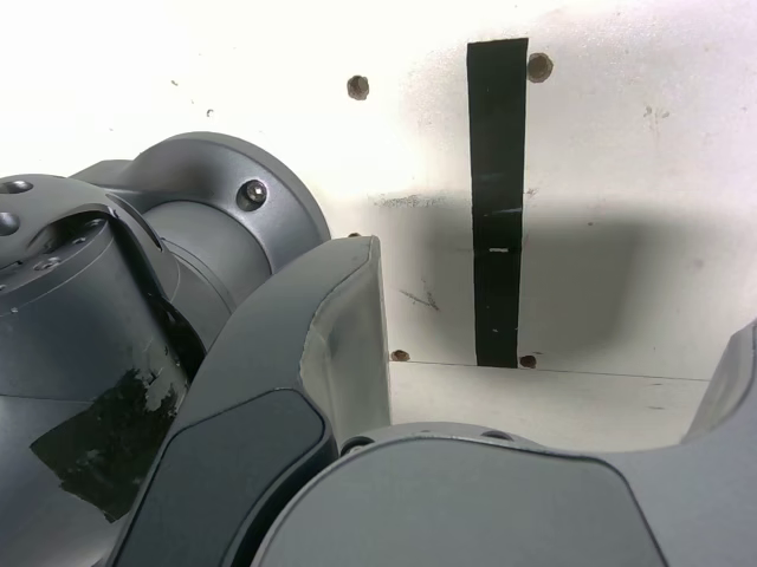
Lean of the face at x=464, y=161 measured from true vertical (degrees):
90
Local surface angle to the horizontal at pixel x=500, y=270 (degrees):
0
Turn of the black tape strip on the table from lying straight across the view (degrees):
82
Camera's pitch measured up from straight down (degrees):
37
